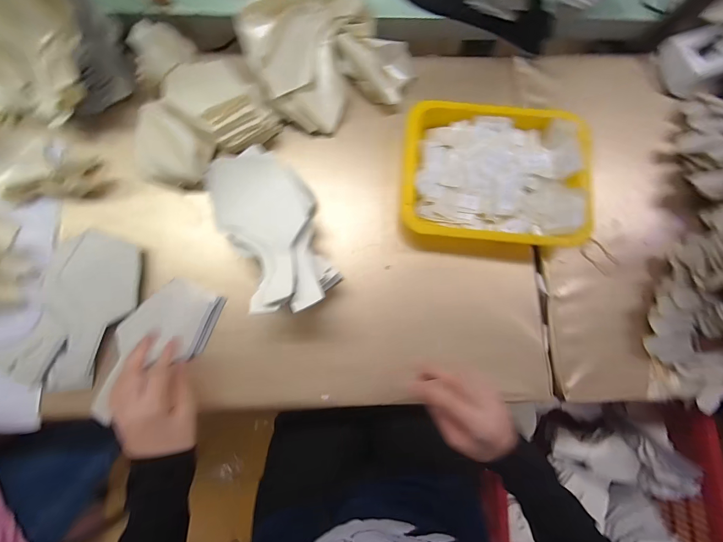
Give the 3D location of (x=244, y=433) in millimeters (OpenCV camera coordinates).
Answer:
(-382, 531, 1051)

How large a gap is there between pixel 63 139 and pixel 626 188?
2.708 ft

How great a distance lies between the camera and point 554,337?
43.9 centimetres

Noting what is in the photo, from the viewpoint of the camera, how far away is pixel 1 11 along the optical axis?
15.28 inches

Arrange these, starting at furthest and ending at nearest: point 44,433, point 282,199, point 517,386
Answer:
point 44,433 > point 517,386 > point 282,199

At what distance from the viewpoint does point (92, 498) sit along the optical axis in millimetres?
546

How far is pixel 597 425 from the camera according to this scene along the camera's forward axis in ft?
2.336

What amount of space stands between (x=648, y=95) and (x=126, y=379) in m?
0.806

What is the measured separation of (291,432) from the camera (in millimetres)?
533

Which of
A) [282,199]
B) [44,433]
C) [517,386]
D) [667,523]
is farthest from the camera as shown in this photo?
[667,523]

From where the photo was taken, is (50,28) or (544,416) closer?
(50,28)

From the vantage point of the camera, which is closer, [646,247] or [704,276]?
[704,276]

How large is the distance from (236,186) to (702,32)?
0.708m

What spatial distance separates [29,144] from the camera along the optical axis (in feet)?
1.519

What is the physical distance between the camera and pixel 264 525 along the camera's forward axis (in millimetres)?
444

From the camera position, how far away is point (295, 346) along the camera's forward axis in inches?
16.95

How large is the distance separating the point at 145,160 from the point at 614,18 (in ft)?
2.362

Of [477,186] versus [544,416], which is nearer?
[477,186]

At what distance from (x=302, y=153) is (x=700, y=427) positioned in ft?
2.842

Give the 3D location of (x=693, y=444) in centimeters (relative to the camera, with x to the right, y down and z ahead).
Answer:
(63.1, 33.0, 61.1)

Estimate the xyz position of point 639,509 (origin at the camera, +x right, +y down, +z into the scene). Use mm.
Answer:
(544, 468, 631)

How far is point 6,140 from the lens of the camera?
0.441 metres

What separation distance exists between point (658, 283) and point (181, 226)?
66.3cm
